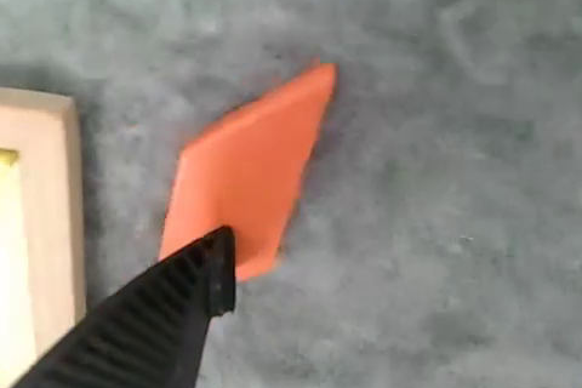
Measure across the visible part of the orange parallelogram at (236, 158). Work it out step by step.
Physical span ≈ 2.5 cm
Edge pixels: (190, 143), (303, 180)
Span in the image = sqrt((303 - 190)^2 + (180 - 143)^2) = 119 px
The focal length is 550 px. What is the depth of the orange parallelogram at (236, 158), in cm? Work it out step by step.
Distance from the camera = focal length * physical span / span in the image = 550 * 2.5 / 119 = 11.6 cm
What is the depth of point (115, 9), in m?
0.107
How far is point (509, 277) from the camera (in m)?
0.132
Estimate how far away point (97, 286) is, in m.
0.137
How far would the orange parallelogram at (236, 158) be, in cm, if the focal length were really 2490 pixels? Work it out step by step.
Distance from the camera = focal length * physical span / span in the image = 2490 * 2.5 / 119 = 52.3 cm
